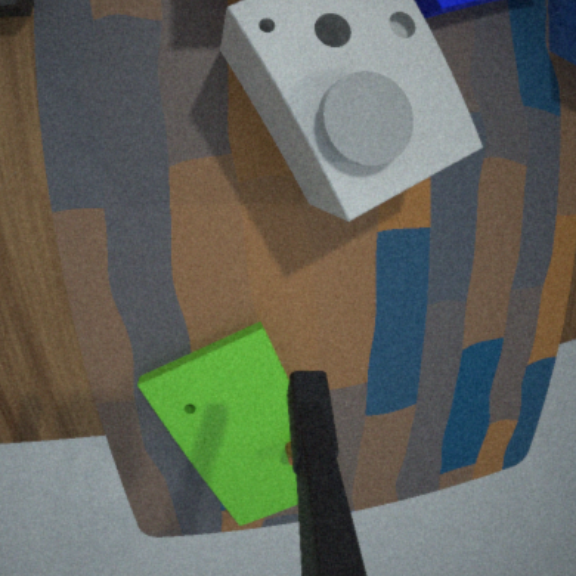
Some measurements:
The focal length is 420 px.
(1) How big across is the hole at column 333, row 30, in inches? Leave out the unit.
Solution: 0.5
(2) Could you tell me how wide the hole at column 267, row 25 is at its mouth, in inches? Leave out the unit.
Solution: 0.2
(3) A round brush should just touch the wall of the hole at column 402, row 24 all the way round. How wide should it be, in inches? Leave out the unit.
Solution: 0.4
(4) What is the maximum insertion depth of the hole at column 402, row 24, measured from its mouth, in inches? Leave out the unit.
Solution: 0.2
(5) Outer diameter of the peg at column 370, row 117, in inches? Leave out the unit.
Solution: 1.2
